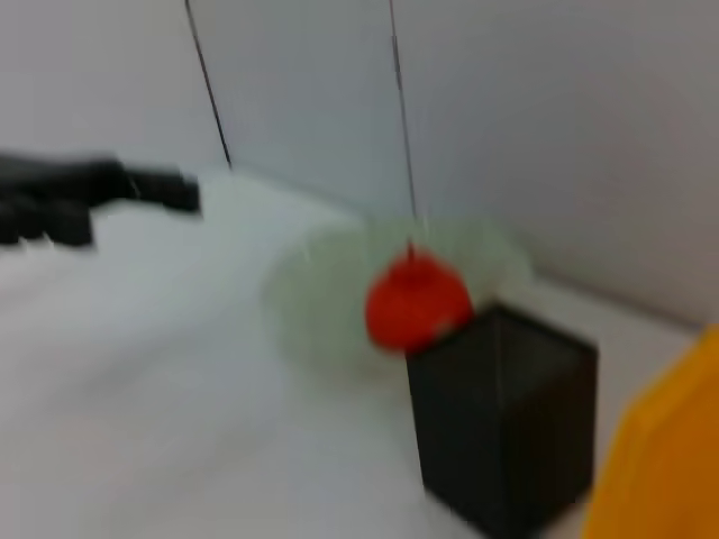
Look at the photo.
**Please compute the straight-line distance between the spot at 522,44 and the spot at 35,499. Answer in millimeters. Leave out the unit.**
483

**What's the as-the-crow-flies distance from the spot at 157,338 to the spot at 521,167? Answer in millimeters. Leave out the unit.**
363

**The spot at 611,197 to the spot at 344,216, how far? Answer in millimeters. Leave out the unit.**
366

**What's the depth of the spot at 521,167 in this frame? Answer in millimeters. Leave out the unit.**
581

